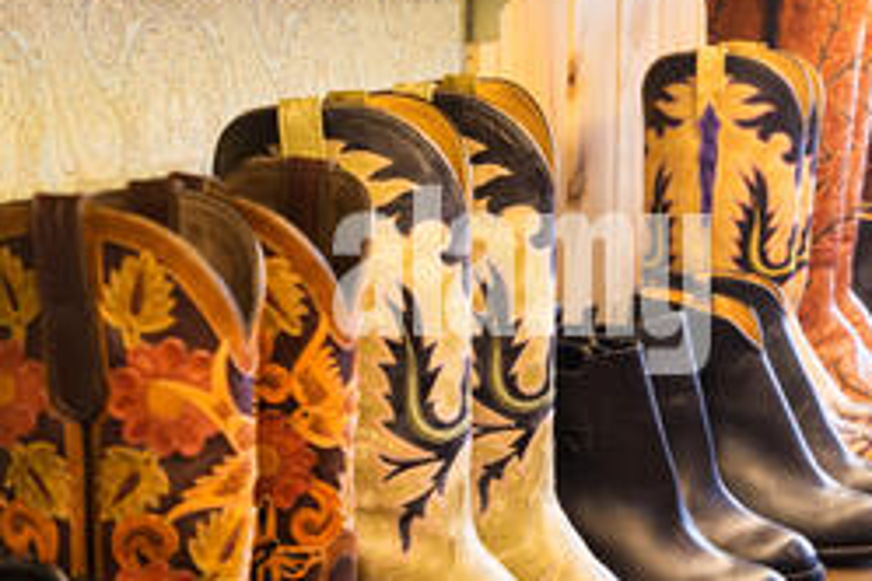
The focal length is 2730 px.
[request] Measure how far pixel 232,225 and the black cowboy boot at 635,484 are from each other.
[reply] 0.47 m.
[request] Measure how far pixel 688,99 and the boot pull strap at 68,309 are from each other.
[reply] 0.73 m.
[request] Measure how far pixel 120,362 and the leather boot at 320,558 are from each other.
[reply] 0.17 m.
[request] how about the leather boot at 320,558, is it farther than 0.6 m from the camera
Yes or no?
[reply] Yes.
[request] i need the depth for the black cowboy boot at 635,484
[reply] 1.63 m.
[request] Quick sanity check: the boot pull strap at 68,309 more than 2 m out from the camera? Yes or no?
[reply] No.
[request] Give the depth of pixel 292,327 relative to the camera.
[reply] 1.27 m.
